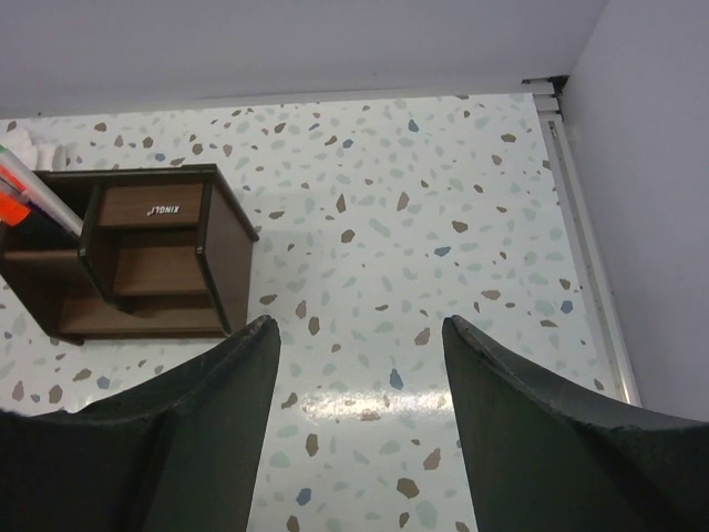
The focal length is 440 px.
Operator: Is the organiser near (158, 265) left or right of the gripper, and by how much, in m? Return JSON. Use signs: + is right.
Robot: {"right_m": -0.190}
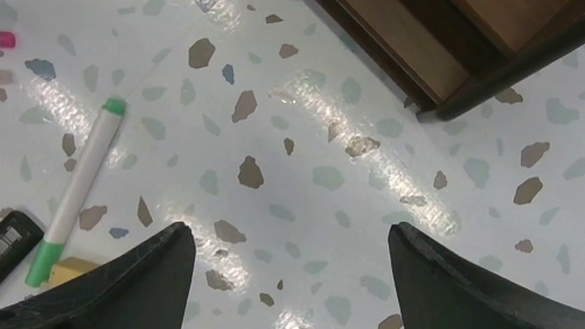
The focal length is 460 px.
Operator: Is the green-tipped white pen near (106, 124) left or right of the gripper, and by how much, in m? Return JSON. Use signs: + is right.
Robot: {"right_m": -0.110}
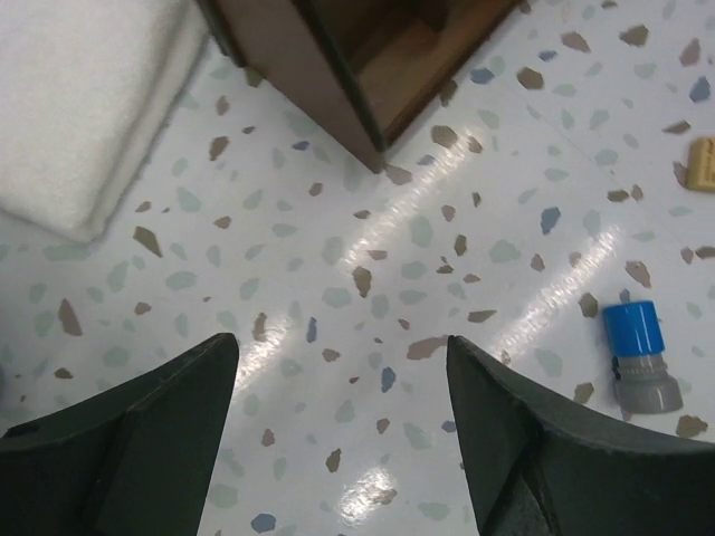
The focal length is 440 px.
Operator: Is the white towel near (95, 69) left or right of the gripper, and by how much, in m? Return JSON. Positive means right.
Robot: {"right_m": -0.157}
